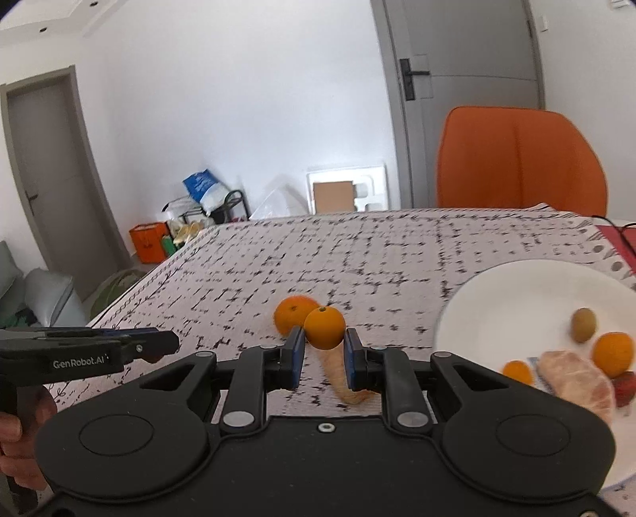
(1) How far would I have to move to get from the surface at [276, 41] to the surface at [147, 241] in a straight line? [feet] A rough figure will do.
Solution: 6 ft
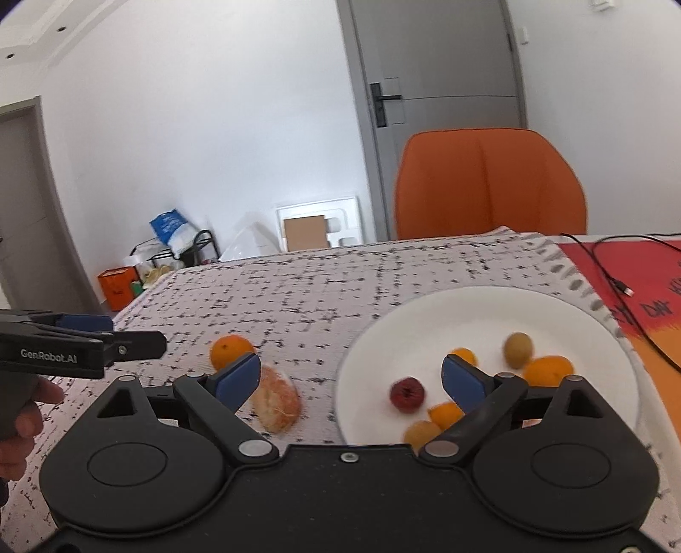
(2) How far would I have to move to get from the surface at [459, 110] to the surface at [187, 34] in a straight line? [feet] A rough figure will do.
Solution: 5 ft
